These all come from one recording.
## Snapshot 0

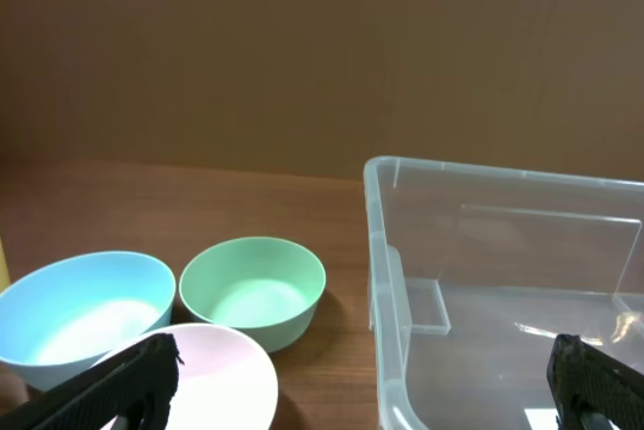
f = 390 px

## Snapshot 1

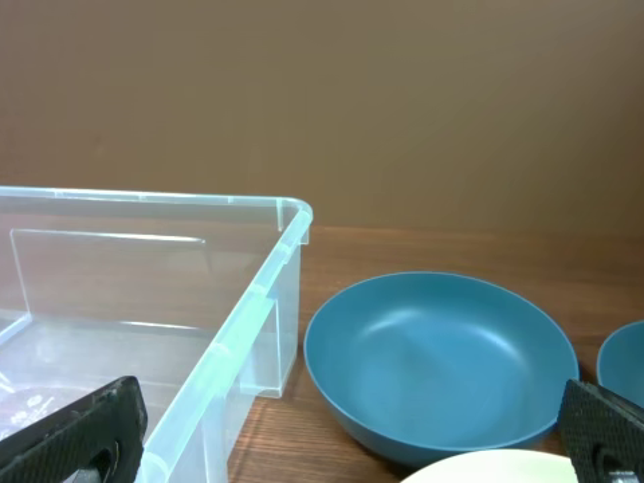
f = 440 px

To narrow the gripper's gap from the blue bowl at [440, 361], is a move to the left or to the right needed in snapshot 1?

right

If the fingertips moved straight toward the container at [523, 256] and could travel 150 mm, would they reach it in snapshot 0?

nope

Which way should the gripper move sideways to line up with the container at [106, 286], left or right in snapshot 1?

left

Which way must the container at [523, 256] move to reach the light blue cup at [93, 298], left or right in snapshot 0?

left

